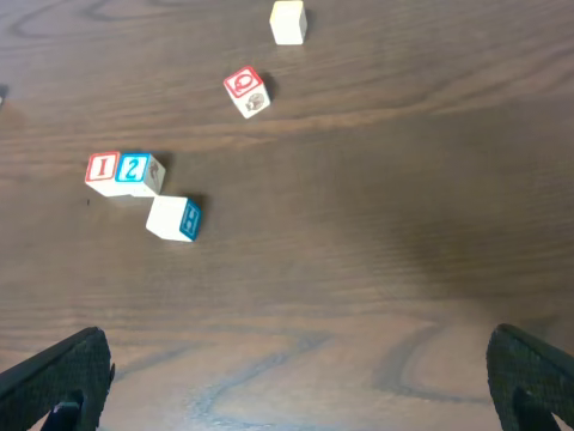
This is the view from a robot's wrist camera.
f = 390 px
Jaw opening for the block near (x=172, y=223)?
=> In reality, the block near (x=172, y=223) is 1.6 inches wide.
